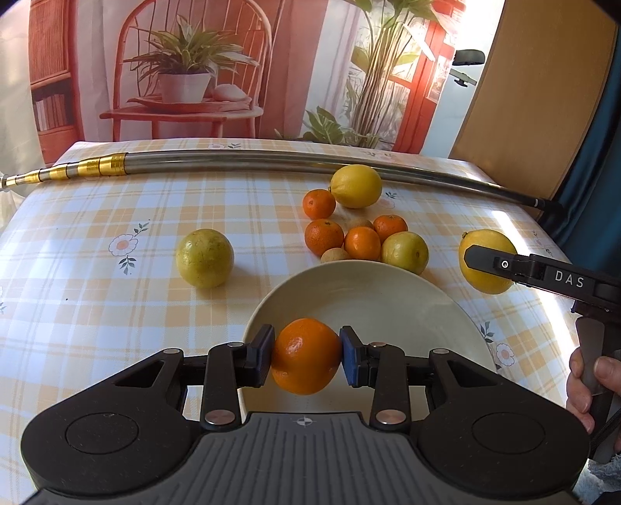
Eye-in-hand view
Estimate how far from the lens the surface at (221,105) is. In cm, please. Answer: Approx. 65.4 cm.
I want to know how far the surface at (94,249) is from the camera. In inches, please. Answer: Approx. 9.1 in.
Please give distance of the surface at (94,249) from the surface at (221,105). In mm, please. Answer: Approx. 579 mm.
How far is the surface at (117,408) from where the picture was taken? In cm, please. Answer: Approx. 5.4 cm.
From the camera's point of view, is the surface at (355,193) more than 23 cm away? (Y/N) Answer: Y.
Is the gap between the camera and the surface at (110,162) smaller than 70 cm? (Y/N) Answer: Y.
